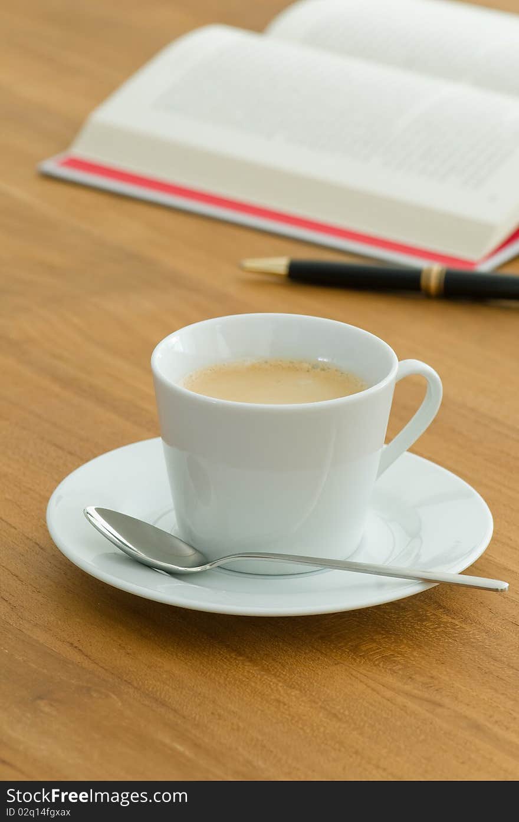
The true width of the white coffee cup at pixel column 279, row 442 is 9 cm.
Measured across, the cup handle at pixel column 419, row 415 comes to 2 cm.
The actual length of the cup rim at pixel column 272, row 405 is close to 8 cm.
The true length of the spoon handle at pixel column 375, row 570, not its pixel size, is 9 cm.
